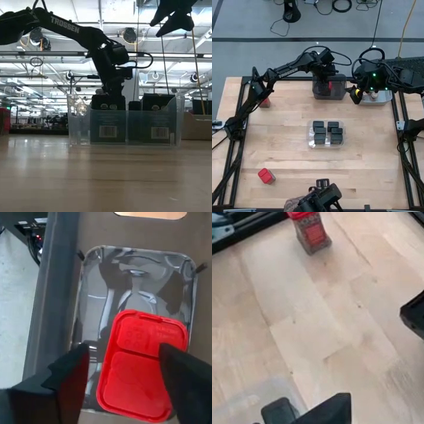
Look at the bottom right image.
Point x=328, y=315 from point x=262, y=323, distance?
[a] 8.4 inches
[b] 4.1 inches
[c] 1.0 inches
[d] 2.0 inches
=> [b] 4.1 inches
How far into the scene is point x=343, y=374, counting from the camera?
[a] 17.9 inches
[b] 9.9 inches
=> [a] 17.9 inches
Find the distance between point x=227, y=293 and the camera.
[a] 23.8 inches
[b] 41.0 inches
=> [a] 23.8 inches
Are the camera and point x=250, y=404 separated by more than 33 inches?
[a] Yes
[b] No
=> [b] No
What's the camera depth reading for point x=272, y=290?
[a] 12.9 inches
[b] 7.2 inches
[c] 4.1 inches
[d] 22.9 inches
=> [d] 22.9 inches
